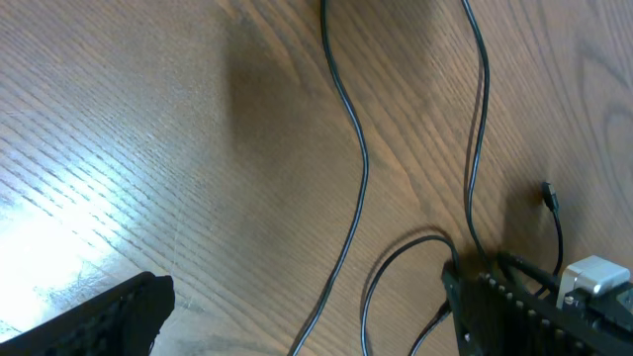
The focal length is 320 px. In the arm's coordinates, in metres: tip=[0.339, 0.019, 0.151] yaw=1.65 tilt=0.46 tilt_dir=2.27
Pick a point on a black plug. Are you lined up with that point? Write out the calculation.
Black plug: pixel (548, 191)
Spot straight below the gripper: (236, 184)
Offset right in the image ≈ 0.342 m
Offset up in the image ≈ -0.029 m
Image right, in the arm's axes = (cos(yaw), sin(yaw)) = (cos(1.65), sin(1.65)) = (-0.079, 0.997)
Image up, in the arm's axes = (-sin(yaw), cos(yaw)) = (-0.997, -0.079)
Move = offset right × image right + offset up × image up = 0.342 × (-0.079, 0.997) + (-0.029) × (-0.997, -0.079) = (0.002, 0.343) m
Goal = tip + move = (0.339, 0.019) + (0.002, 0.343) = (0.341, 0.362) m
Distance to move = √(0.002² + 0.343²) = 0.343 m
Lined up (within 0.02 m)? 0.343 ≥ 0.02, so no
